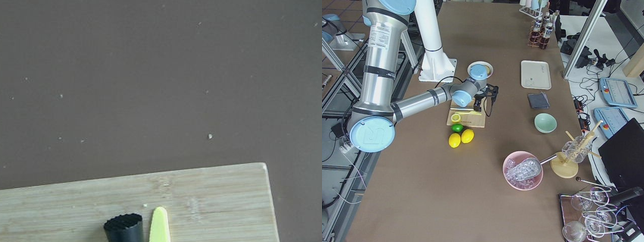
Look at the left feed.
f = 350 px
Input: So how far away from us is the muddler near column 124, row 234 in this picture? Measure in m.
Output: 0.273
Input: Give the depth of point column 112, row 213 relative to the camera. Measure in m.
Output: 0.305
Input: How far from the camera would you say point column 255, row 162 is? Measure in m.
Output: 0.291
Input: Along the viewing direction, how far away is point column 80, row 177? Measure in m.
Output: 0.327
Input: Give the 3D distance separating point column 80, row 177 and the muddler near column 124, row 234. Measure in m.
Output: 0.080
